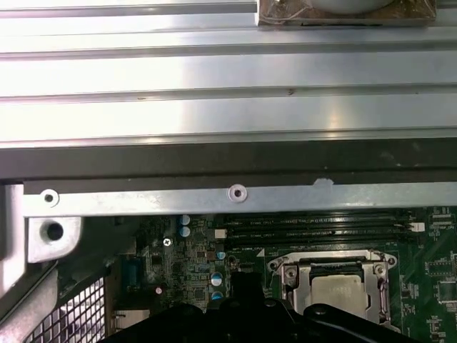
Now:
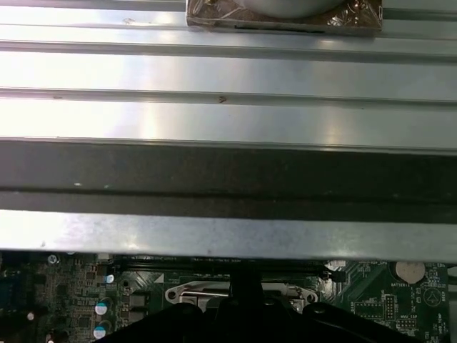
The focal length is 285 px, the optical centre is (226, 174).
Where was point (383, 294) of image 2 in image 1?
[452, 254]
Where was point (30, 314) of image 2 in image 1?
[158, 289]
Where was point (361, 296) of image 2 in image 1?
[433, 256]
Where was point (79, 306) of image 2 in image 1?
[193, 281]
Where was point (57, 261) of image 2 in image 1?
[170, 243]
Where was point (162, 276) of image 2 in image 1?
[263, 251]
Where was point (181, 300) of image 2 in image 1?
[282, 269]
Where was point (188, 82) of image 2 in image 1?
[262, 78]
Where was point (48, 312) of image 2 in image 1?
[167, 287]
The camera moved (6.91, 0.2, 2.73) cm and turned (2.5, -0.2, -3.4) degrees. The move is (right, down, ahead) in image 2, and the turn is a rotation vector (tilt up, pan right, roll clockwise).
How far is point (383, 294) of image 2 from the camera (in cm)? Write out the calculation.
In image 1: (452, 254)
Lens distortion: small
Corrected for the turn = (452, 254) rotated by (-2.5, 0.2, 3.4) degrees = (451, 281)
Disparity in x = 451 − 383 = 68 px
Pixels from centre = 451 − 226 = 225 px
Depth = (focal length × move right − pixels from centre × move ahead) ÷ disparity = (285 × 6.91 − 225 × 2.73) ÷ 68 = (1969.35 − 614.25) ÷ 68 = 1355.1 ÷ 68 = 19.9 cm
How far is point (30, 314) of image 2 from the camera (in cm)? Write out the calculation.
In image 1: (158, 289)
Lens distortion: small
Corrected for the turn = (158, 289) rotated by (-2.5, 0.2, 3.4) degrees = (151, 299)
Disparity in x = 151 − 30 = 121 px
Pixels from centre = 151 − 226 = -75 px
Depth = (focal length × move right − pixels from centre × move ahead) ÷ disparity = (285 × 6.91 − (-75) × 2.73) ÷ 121 = (1969.35 − (-204.75)) ÷ 121 = 2174.1 ÷ 121 = 18.0 cm
